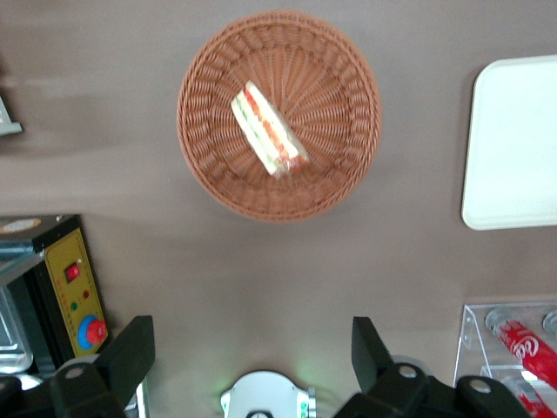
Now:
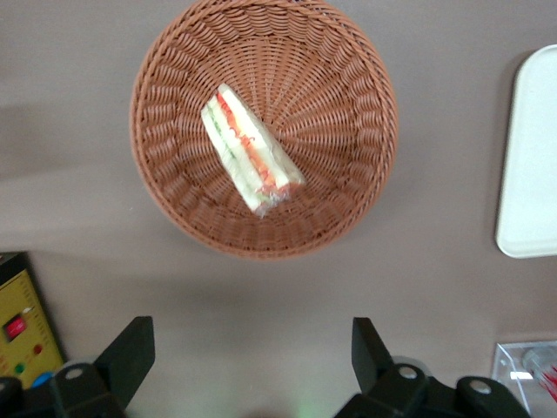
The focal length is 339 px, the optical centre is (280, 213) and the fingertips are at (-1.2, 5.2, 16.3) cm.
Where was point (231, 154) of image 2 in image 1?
[254, 134]
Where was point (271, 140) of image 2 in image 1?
[285, 125]
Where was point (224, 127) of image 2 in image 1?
[250, 114]
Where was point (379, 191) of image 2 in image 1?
[367, 168]
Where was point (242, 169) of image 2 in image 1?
[263, 144]
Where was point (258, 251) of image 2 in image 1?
[270, 214]
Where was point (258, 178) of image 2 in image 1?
[276, 151]
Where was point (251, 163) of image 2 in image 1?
[270, 140]
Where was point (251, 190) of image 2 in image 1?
[270, 159]
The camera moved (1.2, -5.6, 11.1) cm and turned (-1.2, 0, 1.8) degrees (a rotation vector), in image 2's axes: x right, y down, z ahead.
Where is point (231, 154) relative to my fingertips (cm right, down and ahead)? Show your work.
Match in image 1: (254, 134)
Lens distortion: small
With the camera's turn undone = (254, 134) rotated by (1.2, 0, -1.8) degrees = (251, 127)
Shift in y = 127 - 154 = -27 px
Pixels from centre = 127 - 213 = -86 px
Depth = (focal length · move down - pixels from centre · move ahead) / shift = (339 · (-5.6) - (-86) · 11.1) / (-27) = (-1898.4 - (-954.6)) / (-27) = -943.8 / (-27) = 35.0 cm
Right of the camera = (x - centre x) · depth / focal length = (231 - 280) · 35.0 / 339 = -5.1 cm
Down from the camera = (y - centre y) · depth / focal length = (154 - 213) · 35.0 / 339 = -6.1 cm
Offset = (right, down, depth) - fingertips = (-5.1, -6.1, 35.0) - (-1.2, 5.2, 16.3) = (-3.9, -11.3, 18.7) cm
Between the fingers? no
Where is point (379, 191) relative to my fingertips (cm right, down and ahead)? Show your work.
Match in image 1: (367, 168)
Lens distortion: small
With the camera's turn undone = (367, 168) rotated by (1.2, 0, -1.8) degrees = (366, 158)
Shift in y = 158 - 191 = -33 px
Pixels from centre = 158 - 213 = -55 px
Depth = (focal length · move down - pixels from centre · move ahead) / shift = (339 · (-5.6) - (-55) · 11.1) / (-33) = (-1898.4 - (-610.5)) / (-33) = -1287.9 / (-33) = 39.0 cm
Right of the camera = (x - centre x) · depth / focal length = (379 - 280) · 39.0 / 339 = 11.4 cm
Down from the camera = (y - centre y) · depth / focal length = (191 - 213) · 39.0 / 339 = -2.5 cm
Offset = (right, down, depth) - fingertips = (11.4, -2.5, 39.0) - (-1.2, 5.2, 16.3) = (12.6, -7.7, 22.7) cm
Between the fingers? no
